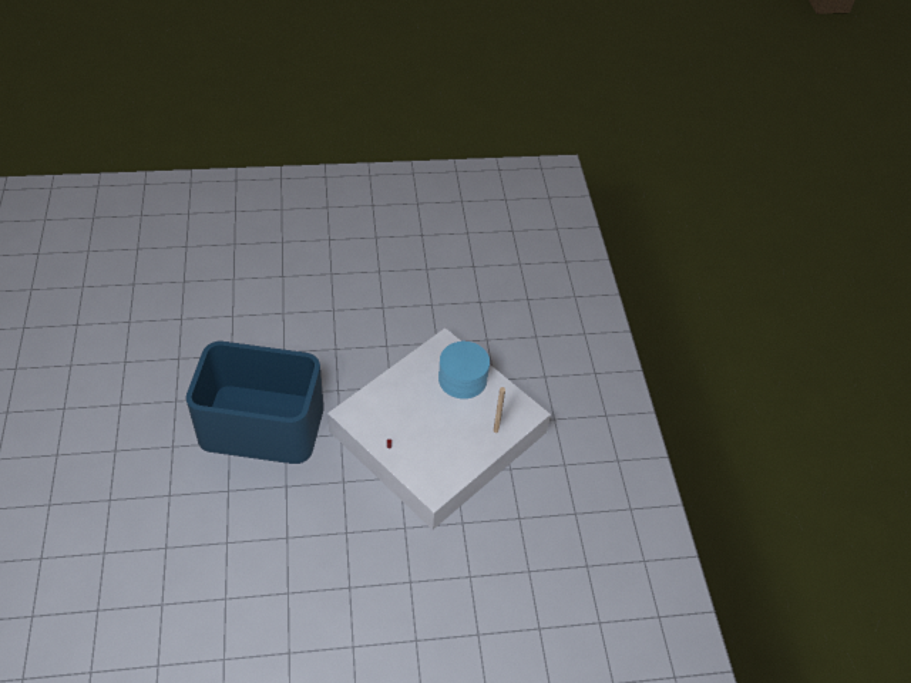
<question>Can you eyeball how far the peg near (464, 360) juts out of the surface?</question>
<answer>Approximately 3.0 cm.</answer>
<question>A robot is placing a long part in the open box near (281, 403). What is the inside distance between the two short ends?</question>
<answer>Approximately 10.2 cm.</answer>
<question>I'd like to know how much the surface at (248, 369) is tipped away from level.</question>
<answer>Approximately 90 deg.</answer>
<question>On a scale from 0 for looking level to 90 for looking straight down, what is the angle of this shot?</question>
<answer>Approximately 51 deg.</answer>
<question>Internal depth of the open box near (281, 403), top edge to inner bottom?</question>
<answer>Approximately 6.6 cm.</answer>
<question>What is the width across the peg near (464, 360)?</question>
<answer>Approximately 4.8 cm.</answer>
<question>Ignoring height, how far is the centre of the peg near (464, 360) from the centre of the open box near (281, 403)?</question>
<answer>Approximately 19.8 cm.</answer>
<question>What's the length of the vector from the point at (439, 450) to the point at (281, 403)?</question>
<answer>Approximately 17.1 cm.</answer>
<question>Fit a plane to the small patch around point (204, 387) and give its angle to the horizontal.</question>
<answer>Approximately 90 deg.</answer>
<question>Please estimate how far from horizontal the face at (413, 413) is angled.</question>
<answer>Approximately 0 deg.</answer>
